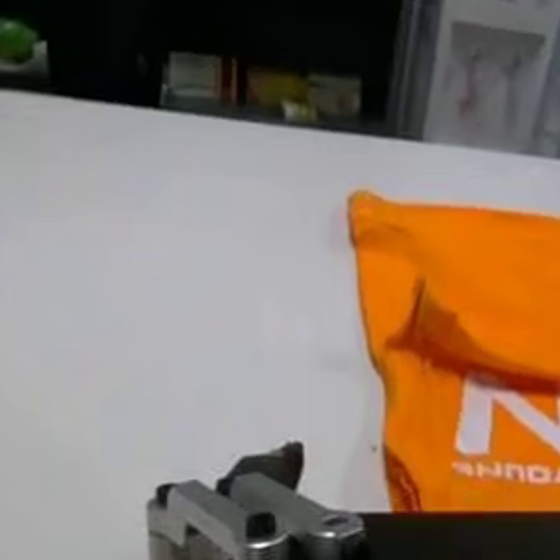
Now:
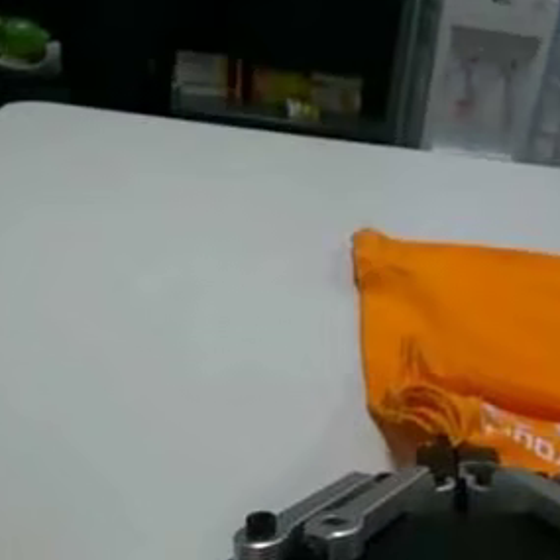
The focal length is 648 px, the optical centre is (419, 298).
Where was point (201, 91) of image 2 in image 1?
[194, 93]
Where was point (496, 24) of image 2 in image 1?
[498, 20]
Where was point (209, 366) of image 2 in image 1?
[182, 386]
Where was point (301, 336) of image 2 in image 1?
[295, 349]
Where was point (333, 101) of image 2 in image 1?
[330, 103]
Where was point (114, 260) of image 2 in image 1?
[77, 260]
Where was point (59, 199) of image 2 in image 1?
[19, 192]
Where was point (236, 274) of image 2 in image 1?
[219, 275]
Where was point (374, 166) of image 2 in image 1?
[376, 157]
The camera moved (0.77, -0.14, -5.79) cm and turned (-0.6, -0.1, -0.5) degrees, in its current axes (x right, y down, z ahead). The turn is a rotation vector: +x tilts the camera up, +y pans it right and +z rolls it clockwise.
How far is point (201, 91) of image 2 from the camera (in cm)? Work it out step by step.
Match in image 1: (194, 93)
Lens distortion: small
Corrected for the turn = (194, 93) rotated by (0.6, 0.1, 0.5) degrees = (196, 84)
Parallax in y = 84 − 91 = -7 px, too small to triangulate
Depth by eye ≈ 179.7 cm
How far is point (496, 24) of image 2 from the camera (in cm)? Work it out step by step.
Match in image 1: (498, 20)
Lens distortion: small
Corrected for the turn = (498, 20) rotated by (0.6, 0.1, 0.5) degrees = (502, 13)
Parallax in y = 13 − 24 = -11 px
Pixels from centre = 13 − 298 = -285 px
Depth = (focal length × move down − pixels from centre × move ahead) / parallax = (648 × (-0.14) − (-285) × (-5.79)) / (-11) = (-90.72 − 1650.15) / (-11) = -1740.87 / (-11) = 158.3 cm
